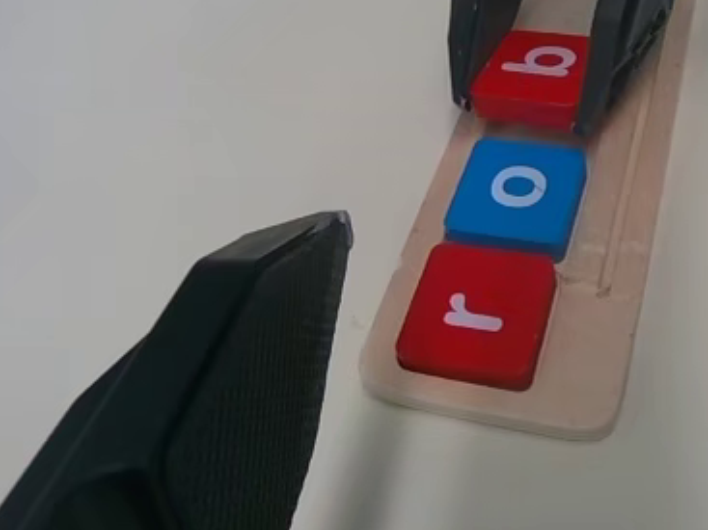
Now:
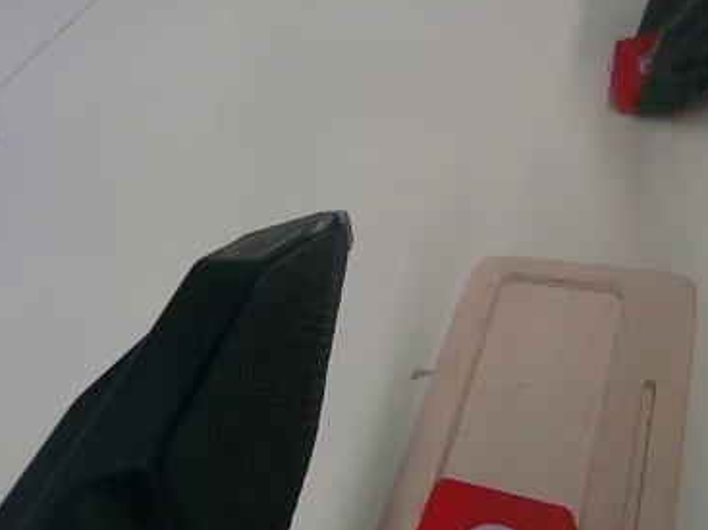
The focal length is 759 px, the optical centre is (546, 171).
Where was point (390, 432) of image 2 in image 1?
[464, 137]
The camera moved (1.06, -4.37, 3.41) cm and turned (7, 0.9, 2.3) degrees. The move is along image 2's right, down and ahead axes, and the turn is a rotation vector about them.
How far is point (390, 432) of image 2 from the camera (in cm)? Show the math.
In image 1: (464, 137)
Lens distortion: small
With the camera's turn undone = (464, 137) rotated by (-7, -0.9, -2.3) degrees = (452, 233)
Shift in y = 233 − 432 = -199 px
Pixels from centre = 233 − 171 = 62 px
Depth = (focal length × move down − pixels from centre × move ahead) / shift = (759 × (-4.37) − 62 × 3.41) / (-199) = (-3316.83 − 211.42) / (-199) = -3528.25 / (-199) = 17.7 cm
